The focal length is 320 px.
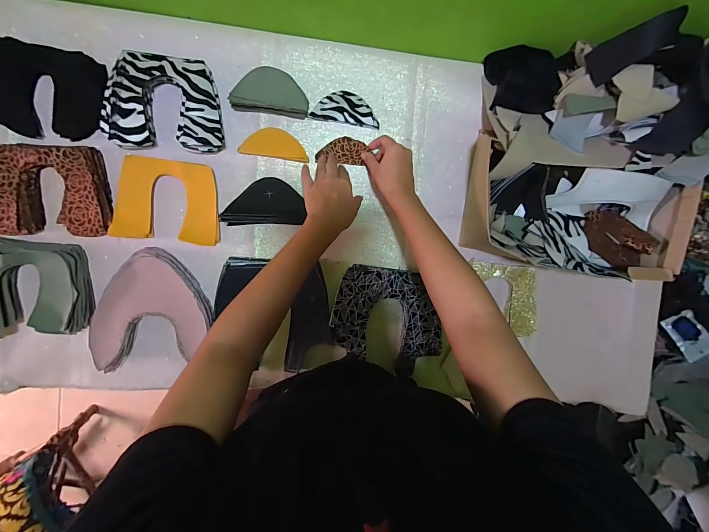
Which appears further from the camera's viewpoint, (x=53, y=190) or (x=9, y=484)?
(x=9, y=484)

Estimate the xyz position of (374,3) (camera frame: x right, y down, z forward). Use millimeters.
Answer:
(28, -374, 454)

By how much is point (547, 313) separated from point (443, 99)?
0.45 metres

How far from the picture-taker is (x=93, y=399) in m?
1.31

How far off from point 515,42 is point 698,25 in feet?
0.74

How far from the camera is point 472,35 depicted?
0.50 metres

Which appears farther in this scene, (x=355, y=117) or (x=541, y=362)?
(x=541, y=362)

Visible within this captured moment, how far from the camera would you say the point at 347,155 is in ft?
1.78

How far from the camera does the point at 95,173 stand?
0.49 m

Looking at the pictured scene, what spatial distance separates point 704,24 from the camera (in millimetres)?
436

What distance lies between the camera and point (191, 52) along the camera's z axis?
1.712 feet

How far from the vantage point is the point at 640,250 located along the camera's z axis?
0.53m

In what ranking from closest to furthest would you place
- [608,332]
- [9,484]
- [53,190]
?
1. [53,190]
2. [608,332]
3. [9,484]

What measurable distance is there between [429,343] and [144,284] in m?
0.47

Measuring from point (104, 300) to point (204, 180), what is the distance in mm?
234

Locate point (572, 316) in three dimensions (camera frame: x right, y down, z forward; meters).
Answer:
(0.430, 0.099, 0.629)

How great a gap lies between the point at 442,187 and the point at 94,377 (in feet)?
2.20

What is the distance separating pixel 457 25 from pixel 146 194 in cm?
54.7

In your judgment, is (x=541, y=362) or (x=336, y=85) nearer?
(x=336, y=85)

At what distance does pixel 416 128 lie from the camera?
0.56 metres

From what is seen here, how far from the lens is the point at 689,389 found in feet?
2.47

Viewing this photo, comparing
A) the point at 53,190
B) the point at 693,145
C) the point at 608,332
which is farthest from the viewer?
the point at 608,332

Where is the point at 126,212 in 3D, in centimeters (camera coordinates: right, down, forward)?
(-36.0, -8.5, 50.4)
